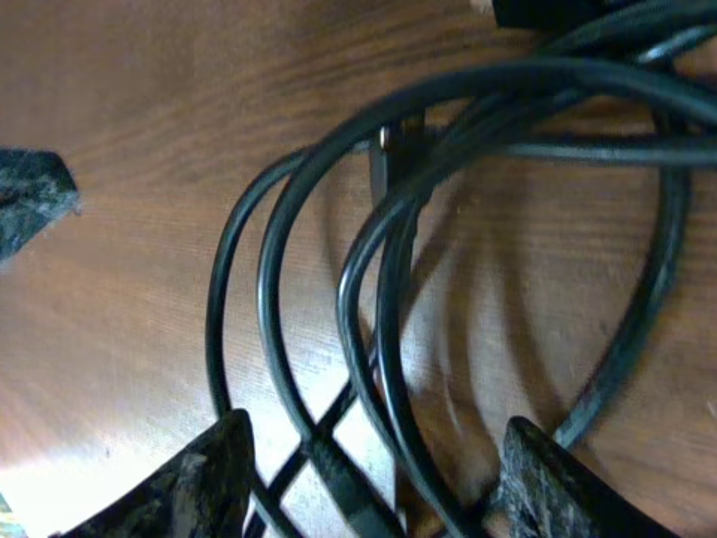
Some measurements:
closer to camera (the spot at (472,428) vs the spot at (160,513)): spot at (160,513)
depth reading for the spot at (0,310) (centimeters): 52.5
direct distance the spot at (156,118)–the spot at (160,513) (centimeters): 21.8
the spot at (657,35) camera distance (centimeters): 8.4
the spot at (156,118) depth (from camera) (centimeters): 23.9
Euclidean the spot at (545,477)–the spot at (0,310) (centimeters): 60.8
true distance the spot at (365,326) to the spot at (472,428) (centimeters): 4.4
